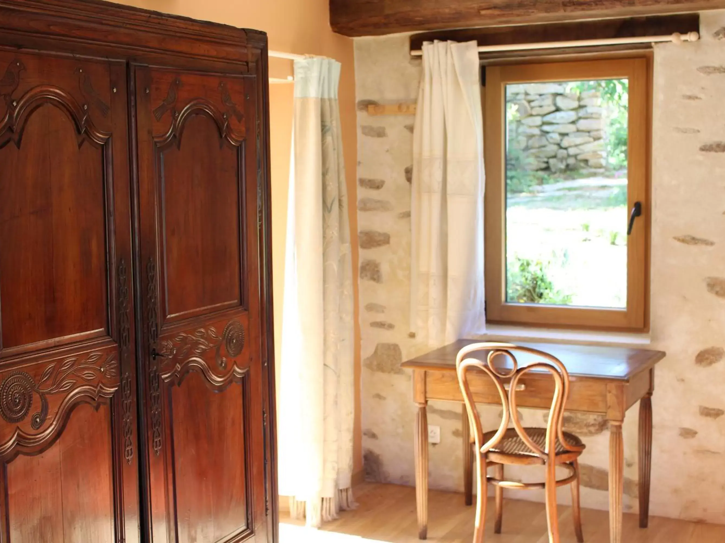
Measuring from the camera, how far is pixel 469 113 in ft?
13.6

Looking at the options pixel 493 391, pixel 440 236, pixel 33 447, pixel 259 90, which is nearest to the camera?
pixel 33 447

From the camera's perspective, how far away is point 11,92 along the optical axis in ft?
6.52

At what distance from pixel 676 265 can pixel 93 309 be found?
2.64 m

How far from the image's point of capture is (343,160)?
4.08 metres

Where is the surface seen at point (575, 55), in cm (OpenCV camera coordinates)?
(96, -97, 412)

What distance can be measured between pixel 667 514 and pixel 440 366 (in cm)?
132

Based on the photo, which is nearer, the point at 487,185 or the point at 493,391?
the point at 493,391

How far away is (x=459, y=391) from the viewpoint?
364 cm

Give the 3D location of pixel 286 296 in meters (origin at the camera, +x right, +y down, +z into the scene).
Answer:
(-0.32, 0.11, 3.91)

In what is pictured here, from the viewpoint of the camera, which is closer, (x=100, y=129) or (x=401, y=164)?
(x=100, y=129)

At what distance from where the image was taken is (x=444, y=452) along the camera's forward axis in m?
4.50

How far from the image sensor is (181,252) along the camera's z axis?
2510 millimetres

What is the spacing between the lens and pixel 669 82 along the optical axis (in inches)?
153

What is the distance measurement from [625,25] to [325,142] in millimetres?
1371

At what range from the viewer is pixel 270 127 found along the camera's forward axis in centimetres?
372

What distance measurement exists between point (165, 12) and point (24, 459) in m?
1.65

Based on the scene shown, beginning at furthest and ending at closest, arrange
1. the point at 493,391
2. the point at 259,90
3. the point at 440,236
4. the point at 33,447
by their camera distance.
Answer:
the point at 440,236, the point at 493,391, the point at 259,90, the point at 33,447

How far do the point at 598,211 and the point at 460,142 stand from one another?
0.71 metres

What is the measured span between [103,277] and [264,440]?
35.1 inches

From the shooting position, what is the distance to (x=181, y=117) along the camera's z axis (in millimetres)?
2482

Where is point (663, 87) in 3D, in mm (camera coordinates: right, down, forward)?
(1276, -782, 3894)
